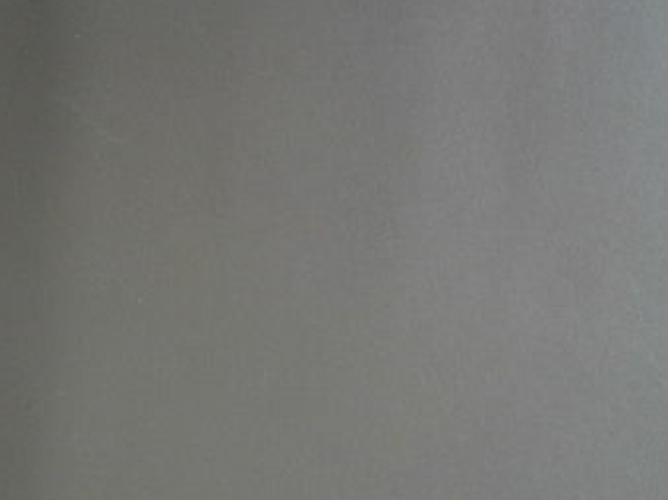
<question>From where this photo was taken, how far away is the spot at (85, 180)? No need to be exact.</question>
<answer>It's roughly 11 inches from the lens.</answer>
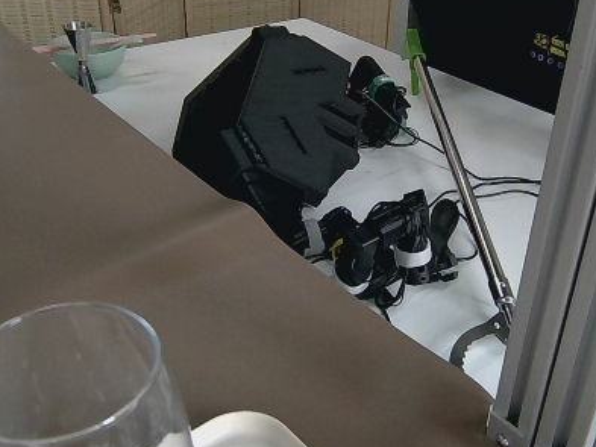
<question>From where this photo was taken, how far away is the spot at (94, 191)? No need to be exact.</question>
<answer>It's roughly 28 inches from the lens.</answer>
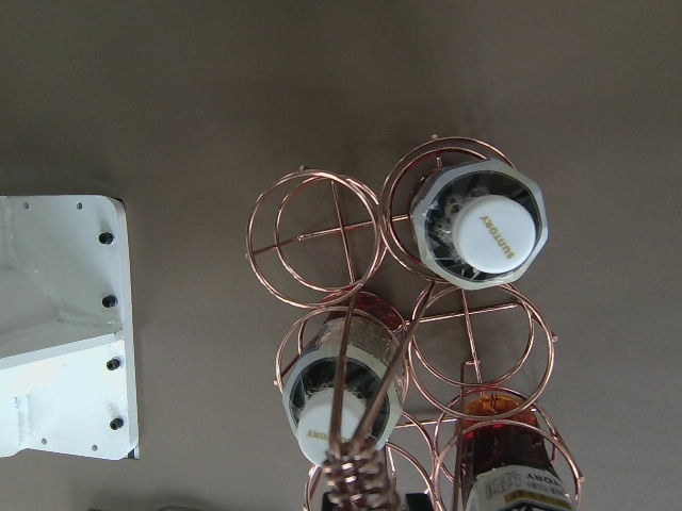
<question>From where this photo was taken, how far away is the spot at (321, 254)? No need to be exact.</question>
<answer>It's roughly 17 inches from the lens.</answer>
